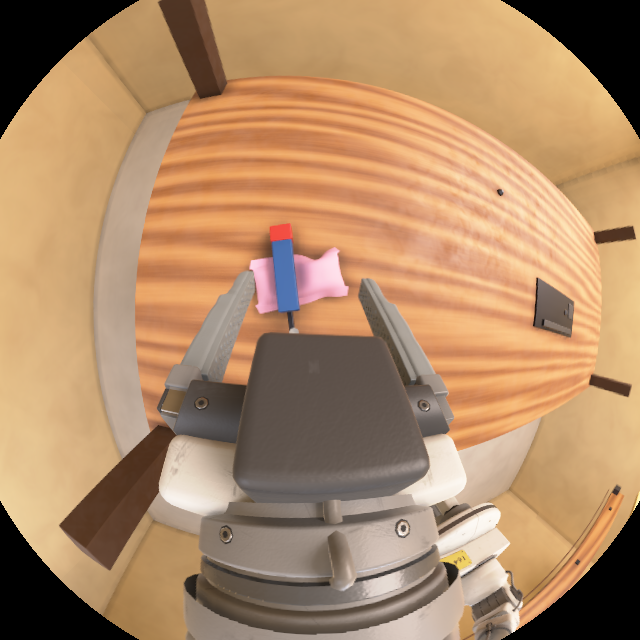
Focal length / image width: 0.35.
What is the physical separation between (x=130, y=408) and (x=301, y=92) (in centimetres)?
182.1

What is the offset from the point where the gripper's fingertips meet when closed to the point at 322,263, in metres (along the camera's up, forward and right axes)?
(0.050, 0.130, 0.013)

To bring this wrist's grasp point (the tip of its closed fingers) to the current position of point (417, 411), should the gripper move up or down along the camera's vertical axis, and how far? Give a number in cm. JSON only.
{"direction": "down", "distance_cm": 5.6}

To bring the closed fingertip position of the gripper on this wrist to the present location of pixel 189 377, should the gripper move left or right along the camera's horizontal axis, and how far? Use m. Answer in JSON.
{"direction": "left", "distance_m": 0.038}

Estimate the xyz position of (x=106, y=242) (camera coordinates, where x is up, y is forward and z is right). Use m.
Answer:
(0.527, 0.938, -1.453)

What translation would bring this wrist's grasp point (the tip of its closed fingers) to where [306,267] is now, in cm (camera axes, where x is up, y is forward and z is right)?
(4.5, 13.5, -0.9)

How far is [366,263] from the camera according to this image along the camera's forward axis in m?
0.328

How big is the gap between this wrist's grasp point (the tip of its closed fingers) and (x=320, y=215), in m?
0.201

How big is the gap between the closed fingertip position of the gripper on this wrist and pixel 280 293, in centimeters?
12.9

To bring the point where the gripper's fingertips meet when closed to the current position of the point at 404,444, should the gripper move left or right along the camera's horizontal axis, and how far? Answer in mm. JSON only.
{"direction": "right", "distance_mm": 23}

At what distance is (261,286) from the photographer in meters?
0.302

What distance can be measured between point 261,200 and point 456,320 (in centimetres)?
39.3

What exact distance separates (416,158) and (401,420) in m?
0.474

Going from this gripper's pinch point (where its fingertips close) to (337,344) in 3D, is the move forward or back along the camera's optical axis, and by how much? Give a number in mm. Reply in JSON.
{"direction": "back", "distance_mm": 117}

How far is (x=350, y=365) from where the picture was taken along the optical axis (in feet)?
0.144

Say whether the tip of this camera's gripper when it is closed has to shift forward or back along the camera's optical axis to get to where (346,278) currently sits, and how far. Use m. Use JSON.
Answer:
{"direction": "forward", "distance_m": 0.161}

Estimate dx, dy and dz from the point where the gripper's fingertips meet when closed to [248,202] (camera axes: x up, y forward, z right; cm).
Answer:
(15.8, 13.7, -10.3)

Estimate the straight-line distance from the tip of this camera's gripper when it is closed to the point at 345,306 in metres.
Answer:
0.171

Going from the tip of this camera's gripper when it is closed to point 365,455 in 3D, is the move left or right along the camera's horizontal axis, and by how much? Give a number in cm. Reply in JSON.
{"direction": "right", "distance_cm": 1.6}

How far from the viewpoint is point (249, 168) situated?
0.977 feet
